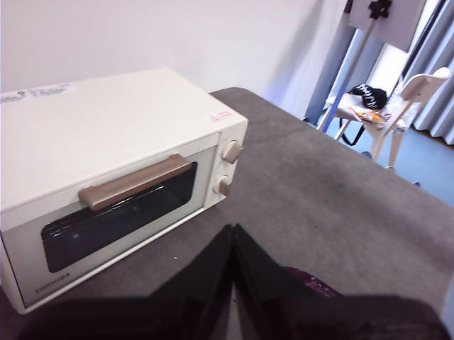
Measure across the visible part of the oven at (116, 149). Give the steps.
True size: about 27.6 cm
Edges: (105, 77), (132, 253)
Apparent size = sqrt((132 - 105)^2 + (253 - 77)^2) = 178 px
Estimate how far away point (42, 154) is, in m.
0.35
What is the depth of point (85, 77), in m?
0.69
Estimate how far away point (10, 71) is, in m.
0.58
